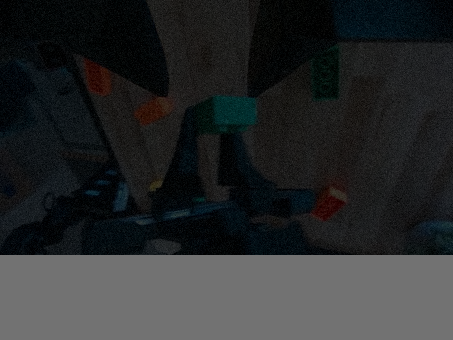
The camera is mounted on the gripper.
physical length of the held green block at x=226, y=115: 5 centimeters.
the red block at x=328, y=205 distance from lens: 40 centimeters.
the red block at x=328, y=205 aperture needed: 4 centimeters.
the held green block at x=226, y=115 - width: 3 centimeters.
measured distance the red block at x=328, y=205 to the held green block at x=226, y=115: 32 centimeters.
